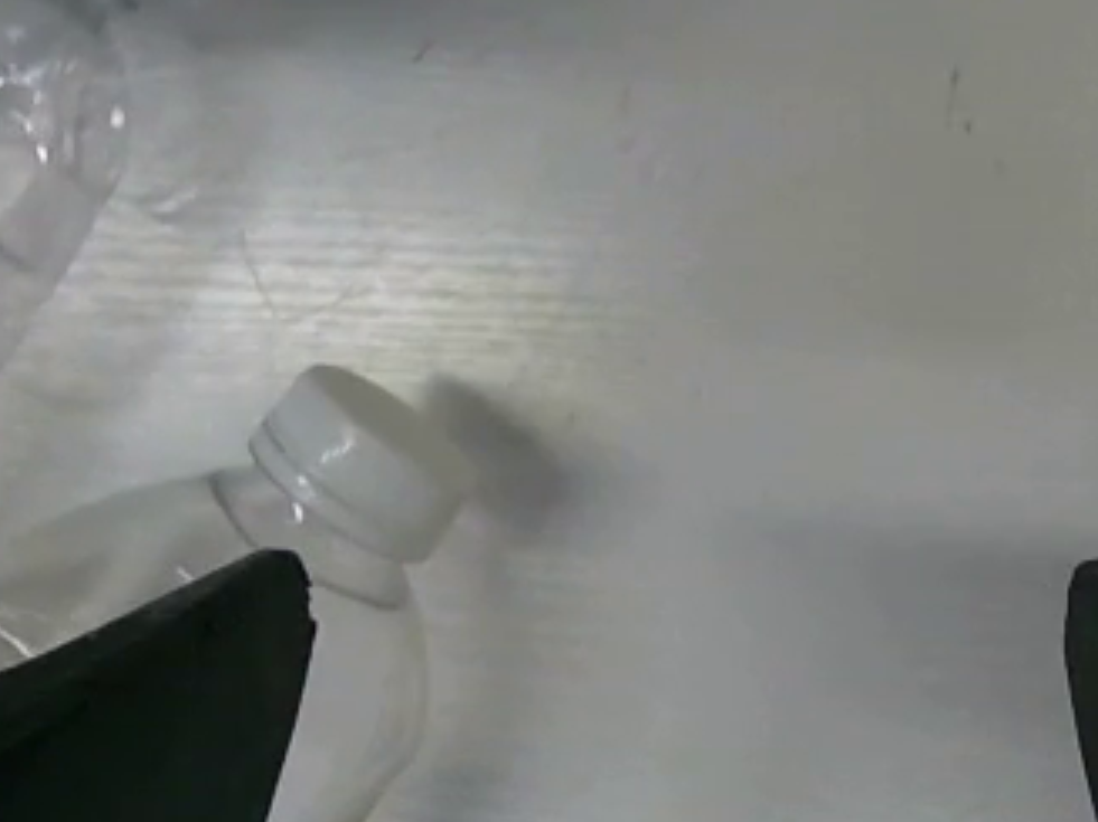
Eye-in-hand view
> If this photo were cropped to just its left half, would most of the white cap @ (340, 441) survive the crop?
yes
> Would the white cap @ (340, 441) appear on the right or left if this photo were shown mirrored?
right
